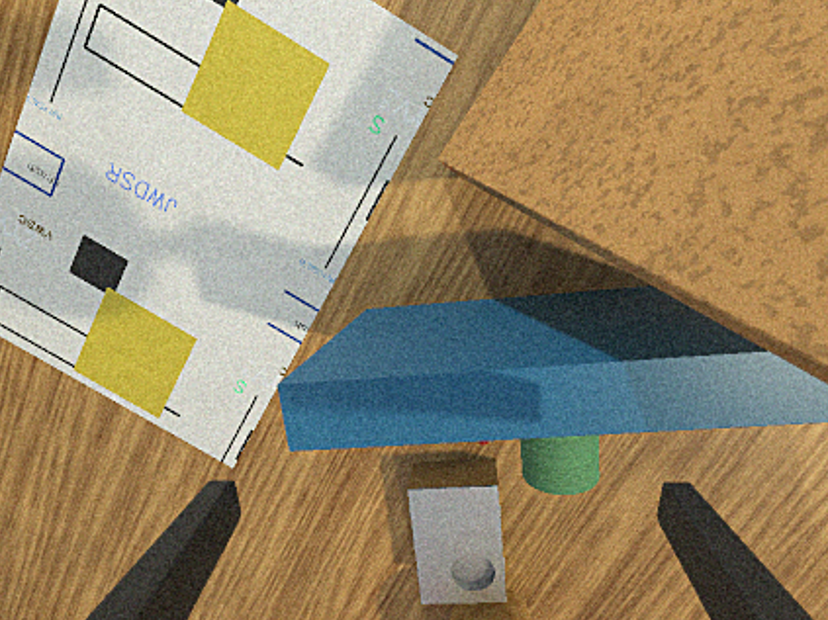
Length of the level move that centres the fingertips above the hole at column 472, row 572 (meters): 0.15
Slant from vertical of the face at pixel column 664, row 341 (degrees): 0
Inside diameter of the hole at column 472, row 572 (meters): 0.03
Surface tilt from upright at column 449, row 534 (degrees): 90
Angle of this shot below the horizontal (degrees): 76
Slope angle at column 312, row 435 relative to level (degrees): 0
